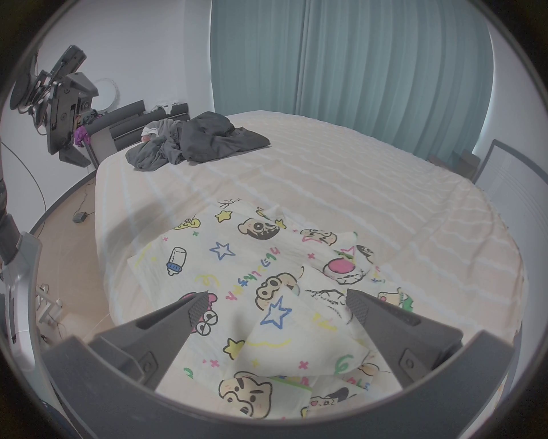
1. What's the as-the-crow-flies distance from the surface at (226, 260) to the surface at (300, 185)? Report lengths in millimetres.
I get 240 millimetres.
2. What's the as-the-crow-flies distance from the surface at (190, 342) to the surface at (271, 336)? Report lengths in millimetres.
I get 78 millimetres.
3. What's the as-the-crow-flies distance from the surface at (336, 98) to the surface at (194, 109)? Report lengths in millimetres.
I get 2083 millimetres.
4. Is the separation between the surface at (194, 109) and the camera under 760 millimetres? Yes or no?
No.
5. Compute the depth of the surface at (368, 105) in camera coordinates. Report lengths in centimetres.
Its depth is about 96.2 centimetres.
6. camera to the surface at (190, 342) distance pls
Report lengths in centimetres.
It's 10.2 centimetres away.
